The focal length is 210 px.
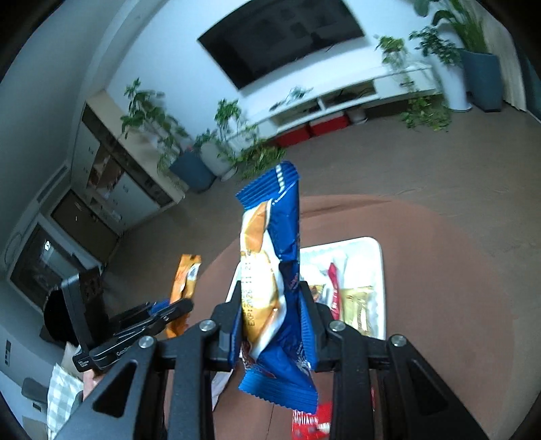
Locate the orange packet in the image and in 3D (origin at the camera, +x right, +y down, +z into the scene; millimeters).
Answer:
[184,281], at (-121, 66, 266)

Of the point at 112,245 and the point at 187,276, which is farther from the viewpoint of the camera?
the point at 112,245

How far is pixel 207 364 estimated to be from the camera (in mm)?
64

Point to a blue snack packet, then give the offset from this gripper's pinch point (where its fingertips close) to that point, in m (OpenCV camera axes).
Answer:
[280, 237], offset (0.004, -0.035, -0.027)

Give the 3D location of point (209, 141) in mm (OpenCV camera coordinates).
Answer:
(-606, -915, 1851)

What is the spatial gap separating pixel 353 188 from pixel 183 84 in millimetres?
1930

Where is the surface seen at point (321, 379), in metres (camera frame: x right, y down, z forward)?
(0.067, 0.193, 0.218)

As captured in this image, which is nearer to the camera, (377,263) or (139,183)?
(377,263)

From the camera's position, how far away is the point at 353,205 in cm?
36.7

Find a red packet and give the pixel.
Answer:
[309,422]

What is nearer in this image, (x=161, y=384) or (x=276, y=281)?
(x=161, y=384)

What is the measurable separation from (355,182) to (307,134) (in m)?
0.910

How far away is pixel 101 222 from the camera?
10.488 ft

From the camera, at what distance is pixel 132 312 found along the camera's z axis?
190 mm

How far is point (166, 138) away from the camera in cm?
192.7

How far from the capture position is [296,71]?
55.25 inches

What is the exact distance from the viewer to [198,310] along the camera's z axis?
16.52 inches

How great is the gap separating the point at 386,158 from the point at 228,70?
1564 mm

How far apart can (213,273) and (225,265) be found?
0.036m

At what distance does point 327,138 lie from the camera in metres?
1.624
